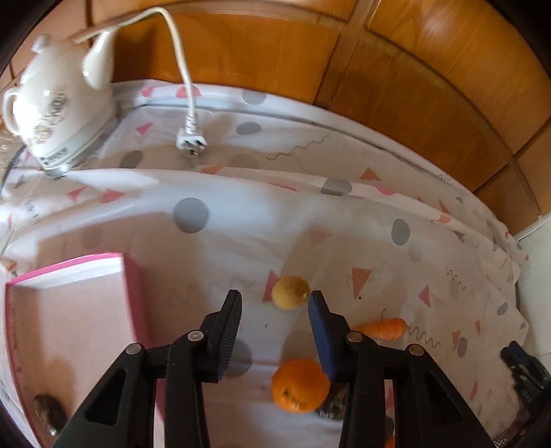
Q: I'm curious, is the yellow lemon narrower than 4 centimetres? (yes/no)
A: yes
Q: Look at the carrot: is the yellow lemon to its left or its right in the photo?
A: left
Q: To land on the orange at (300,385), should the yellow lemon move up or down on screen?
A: down
